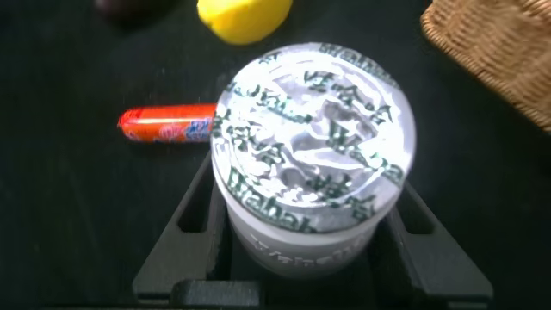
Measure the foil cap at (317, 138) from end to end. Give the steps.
Real size ≈ 5.0 cm
Edges: (211, 138), (415, 138)
Size in the image = 415 - 211 = 204 px
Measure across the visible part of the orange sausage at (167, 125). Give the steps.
Real size ≈ 2.8 cm
Edges: (167, 106), (167, 141)
Size in the image = 141 - 106 = 35 px
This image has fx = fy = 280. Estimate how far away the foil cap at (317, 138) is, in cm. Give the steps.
Depth = focal length · real size / size in the image = 280 · 5.0 / 204 = 6.9 cm
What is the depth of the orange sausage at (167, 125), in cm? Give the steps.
Depth = focal length · real size / size in the image = 280 · 2.8 / 35 = 22.4 cm
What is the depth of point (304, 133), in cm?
6.7
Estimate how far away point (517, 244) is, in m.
0.171
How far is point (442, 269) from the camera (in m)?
0.069
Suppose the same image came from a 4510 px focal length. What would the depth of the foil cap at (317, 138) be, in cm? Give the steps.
Depth = focal length · real size / size in the image = 4510 · 5.0 / 204 = 110.5 cm
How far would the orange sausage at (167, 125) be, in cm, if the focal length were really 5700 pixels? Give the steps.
Depth = focal length · real size / size in the image = 5700 · 2.8 / 35 = 456.0 cm
